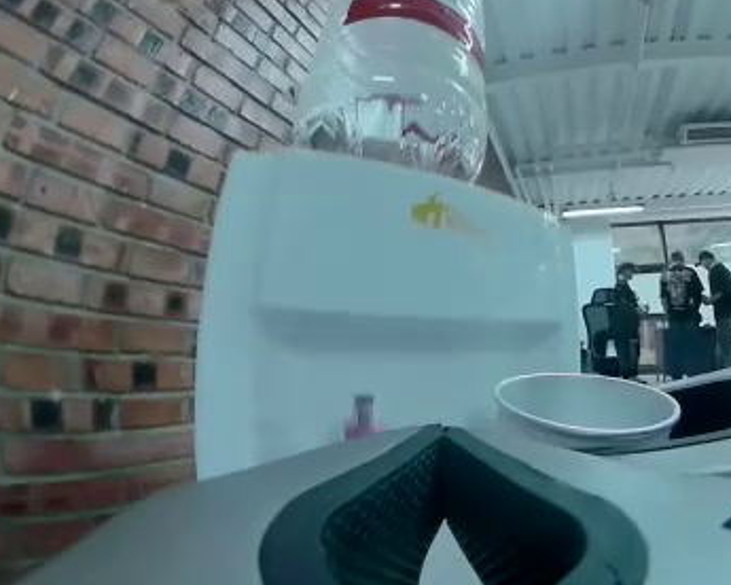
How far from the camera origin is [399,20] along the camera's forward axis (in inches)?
10.75

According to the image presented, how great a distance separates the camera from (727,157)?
1.794 meters

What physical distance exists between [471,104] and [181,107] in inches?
20.18

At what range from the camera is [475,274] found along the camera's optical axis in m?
0.215

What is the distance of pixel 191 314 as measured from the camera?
22.10 inches

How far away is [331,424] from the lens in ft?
0.693

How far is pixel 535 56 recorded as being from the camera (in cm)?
186.6

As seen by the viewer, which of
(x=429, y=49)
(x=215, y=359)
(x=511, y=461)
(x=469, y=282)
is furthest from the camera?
(x=429, y=49)

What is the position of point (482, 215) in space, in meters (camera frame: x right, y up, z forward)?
(0.085, 0.058, 0.221)

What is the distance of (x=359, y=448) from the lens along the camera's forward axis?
3.80 inches

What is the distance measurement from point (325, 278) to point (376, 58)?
24.3 centimetres

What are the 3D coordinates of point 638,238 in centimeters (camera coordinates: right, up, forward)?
(404.7, 74.7, 360.9)

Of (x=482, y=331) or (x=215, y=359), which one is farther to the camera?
(x=482, y=331)

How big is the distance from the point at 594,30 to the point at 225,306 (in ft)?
9.237

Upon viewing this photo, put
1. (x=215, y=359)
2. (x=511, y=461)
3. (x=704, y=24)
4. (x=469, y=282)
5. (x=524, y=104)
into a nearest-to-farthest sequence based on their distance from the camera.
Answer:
(x=511, y=461)
(x=215, y=359)
(x=469, y=282)
(x=704, y=24)
(x=524, y=104)

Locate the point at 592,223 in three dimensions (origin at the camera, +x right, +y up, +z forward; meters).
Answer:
(3.144, 0.939, 3.661)

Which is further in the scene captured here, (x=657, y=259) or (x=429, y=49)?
(x=657, y=259)

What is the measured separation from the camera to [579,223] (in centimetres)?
377.5

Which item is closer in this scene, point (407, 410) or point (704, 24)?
point (407, 410)

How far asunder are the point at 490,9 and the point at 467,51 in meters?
2.198

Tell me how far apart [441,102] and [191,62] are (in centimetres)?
52.4

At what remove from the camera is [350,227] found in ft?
0.640

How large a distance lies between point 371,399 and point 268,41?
0.820m
